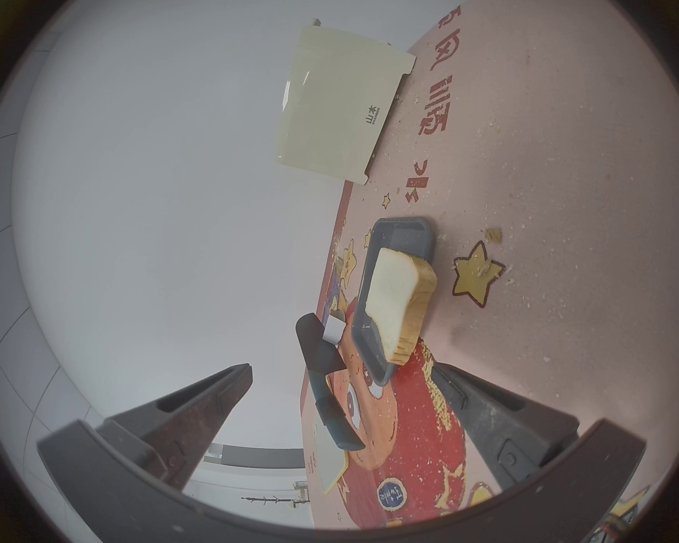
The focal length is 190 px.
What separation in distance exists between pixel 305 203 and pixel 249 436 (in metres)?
1.525

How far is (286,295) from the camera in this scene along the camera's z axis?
581mm

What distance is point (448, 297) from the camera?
0.393ft

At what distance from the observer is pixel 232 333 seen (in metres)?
0.606

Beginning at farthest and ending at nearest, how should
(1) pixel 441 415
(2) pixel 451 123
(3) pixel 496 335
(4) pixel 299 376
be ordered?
(4) pixel 299 376 → (2) pixel 451 123 → (1) pixel 441 415 → (3) pixel 496 335

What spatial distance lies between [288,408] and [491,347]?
1110 mm

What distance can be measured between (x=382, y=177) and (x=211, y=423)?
0.299 meters

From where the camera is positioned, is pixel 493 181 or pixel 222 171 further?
pixel 222 171

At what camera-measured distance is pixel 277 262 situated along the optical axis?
53.2cm

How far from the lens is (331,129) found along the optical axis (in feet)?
0.791

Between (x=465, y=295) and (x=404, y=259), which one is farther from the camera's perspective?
(x=404, y=259)

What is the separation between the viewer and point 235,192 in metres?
0.432

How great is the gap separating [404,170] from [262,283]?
49.4cm

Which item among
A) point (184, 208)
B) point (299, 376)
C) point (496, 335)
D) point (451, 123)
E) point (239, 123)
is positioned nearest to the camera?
point (496, 335)

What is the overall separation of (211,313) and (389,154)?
2.205 feet

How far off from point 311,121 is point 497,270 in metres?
0.290

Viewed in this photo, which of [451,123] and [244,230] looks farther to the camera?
[244,230]

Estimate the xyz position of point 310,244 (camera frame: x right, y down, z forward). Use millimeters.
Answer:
(-81, -76, 528)

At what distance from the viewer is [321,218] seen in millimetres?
502

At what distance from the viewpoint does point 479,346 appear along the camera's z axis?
3.53 inches

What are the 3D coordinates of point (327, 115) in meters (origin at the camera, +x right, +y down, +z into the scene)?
(-0.018, -0.223, 0.226)

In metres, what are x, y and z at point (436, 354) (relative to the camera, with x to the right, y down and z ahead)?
(0.070, 0.060, 0.121)

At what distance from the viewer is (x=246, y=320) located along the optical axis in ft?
1.952
